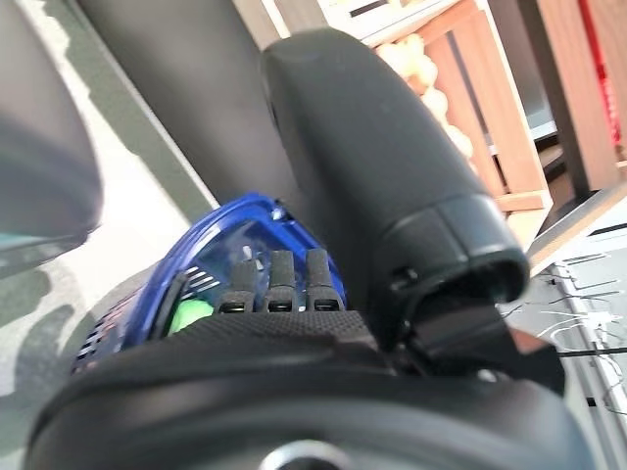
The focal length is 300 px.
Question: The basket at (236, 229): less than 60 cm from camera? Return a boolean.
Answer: true

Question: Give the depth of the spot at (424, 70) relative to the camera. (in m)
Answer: The depth is 0.493 m.

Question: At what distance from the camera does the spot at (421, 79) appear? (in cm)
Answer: Roughly 49.6 cm from the viewpoint.

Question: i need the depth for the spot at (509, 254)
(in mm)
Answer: About 49 mm.

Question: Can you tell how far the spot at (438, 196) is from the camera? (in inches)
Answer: Around 2.0 in.

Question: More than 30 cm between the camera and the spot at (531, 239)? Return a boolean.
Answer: true

